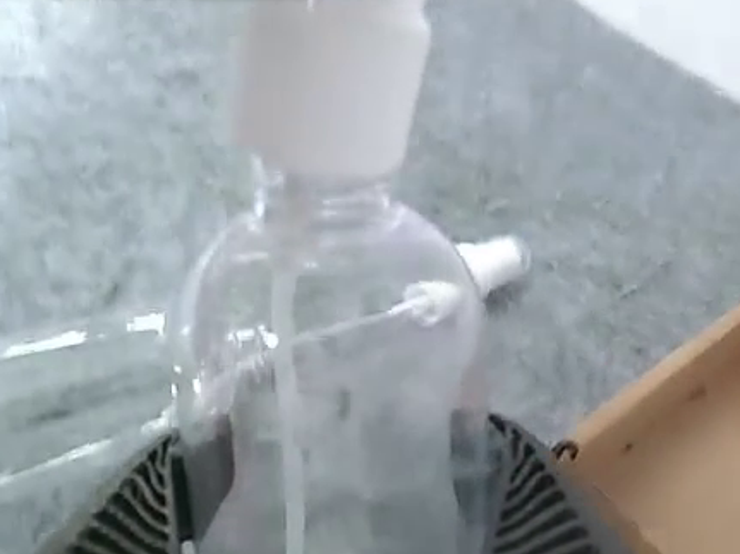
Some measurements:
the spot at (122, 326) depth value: 26.1 centimeters
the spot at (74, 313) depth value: 26.3 centimeters
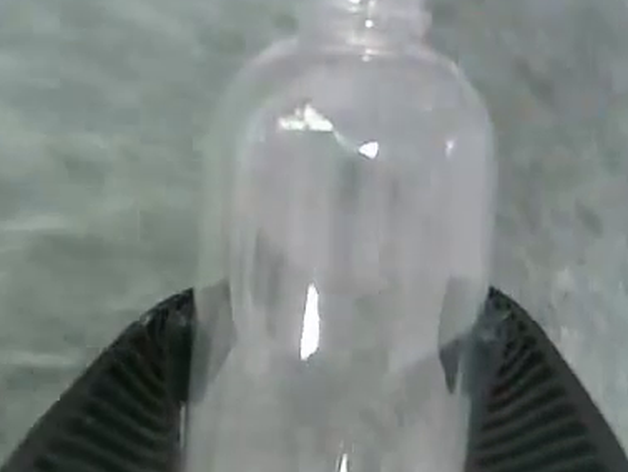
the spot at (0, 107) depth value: 20.3 centimeters
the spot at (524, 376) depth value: 10.8 centimeters
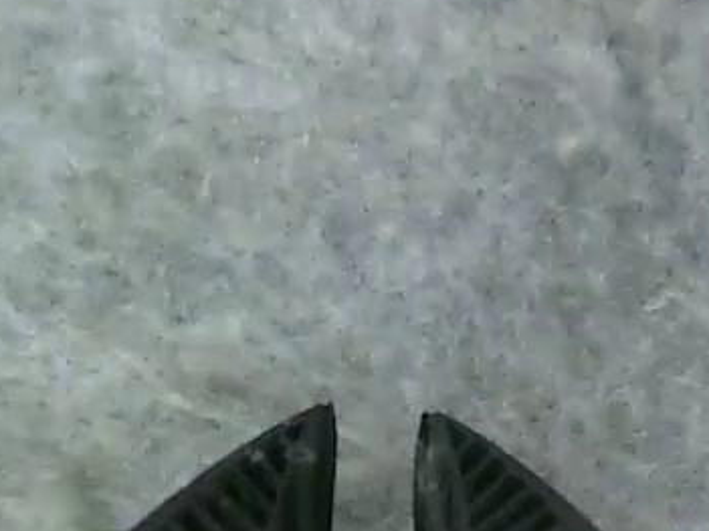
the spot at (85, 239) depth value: 13.7 centimeters
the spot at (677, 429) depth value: 14.4 centimeters
